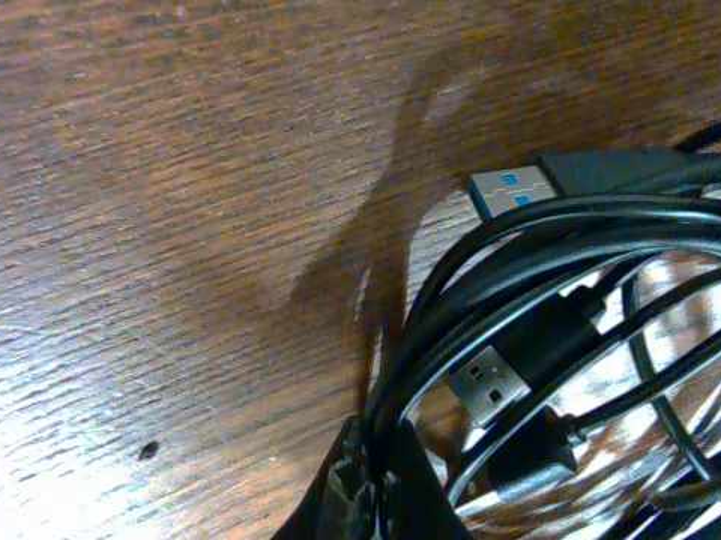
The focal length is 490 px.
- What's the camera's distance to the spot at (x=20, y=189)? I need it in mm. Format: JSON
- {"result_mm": 70}
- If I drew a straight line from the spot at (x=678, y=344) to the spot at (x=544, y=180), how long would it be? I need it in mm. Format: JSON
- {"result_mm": 68}
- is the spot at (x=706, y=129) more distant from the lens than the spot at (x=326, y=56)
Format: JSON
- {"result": true}
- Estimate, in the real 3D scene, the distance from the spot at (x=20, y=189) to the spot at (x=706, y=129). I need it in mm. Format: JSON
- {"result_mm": 121}
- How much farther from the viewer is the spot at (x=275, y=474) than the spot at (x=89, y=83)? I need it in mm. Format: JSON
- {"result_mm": 34}
